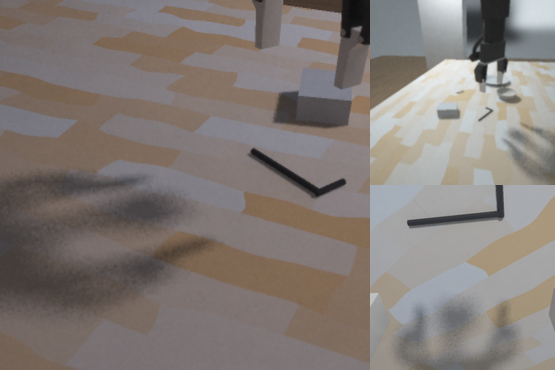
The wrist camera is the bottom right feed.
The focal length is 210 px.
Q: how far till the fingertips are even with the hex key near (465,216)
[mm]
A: Something like 98 mm.
